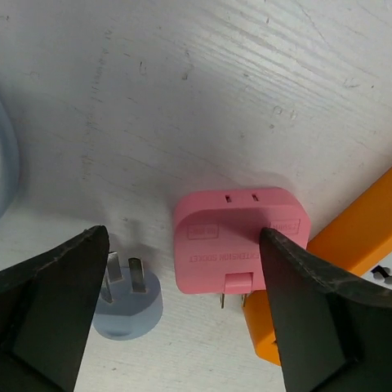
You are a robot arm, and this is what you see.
What's the z-distance of the grey-blue plug at pixel (128,298) from the camera? Don't use digits.
six inches
How far does the camera sit from the pink plug at pixel (237,237)? Don't use digits.
six inches
The worktop at pixel (183,98) or the spot at pixel (152,227), which one's closer?
the worktop at pixel (183,98)
What depth would a depth sensor at the camera report for the spot at pixel (360,170)? Don't use digits.
six inches
What's the depth of the spot at pixel (198,239) in this frame? Don't use digits.
six inches
Distance of the spot at pixel (381,189) from the lens? Don't use digits.
six inches
Quick one: depth of the spot at pixel (259,268)? Don't use digits.
six inches
